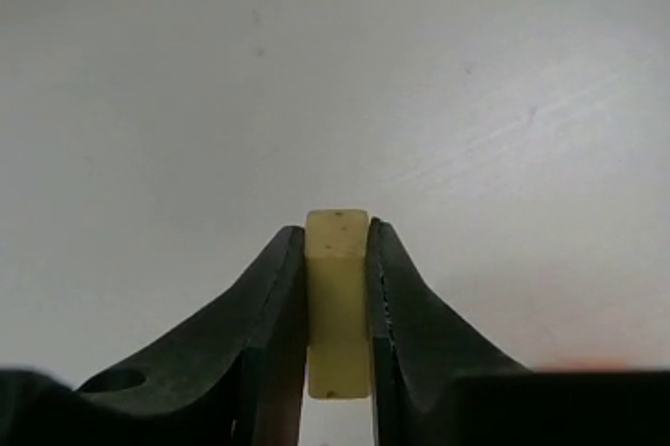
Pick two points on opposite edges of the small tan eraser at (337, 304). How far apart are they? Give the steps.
Real size ≈ 3.7 cm
Opposite edges: (336, 209), (338, 397)
Size in the image = √((338 - 336)² + (397 - 209)²) = 188 px
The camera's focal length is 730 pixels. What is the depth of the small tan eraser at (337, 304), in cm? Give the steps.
Depth = focal length × real size / size in the image = 730 × 3.7 / 188 = 14.4 cm
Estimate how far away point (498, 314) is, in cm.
35.8
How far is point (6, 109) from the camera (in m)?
0.433
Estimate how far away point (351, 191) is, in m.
0.384
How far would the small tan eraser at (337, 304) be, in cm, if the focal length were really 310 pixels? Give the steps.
Depth = focal length × real size / size in the image = 310 × 3.7 / 188 = 6.1 cm
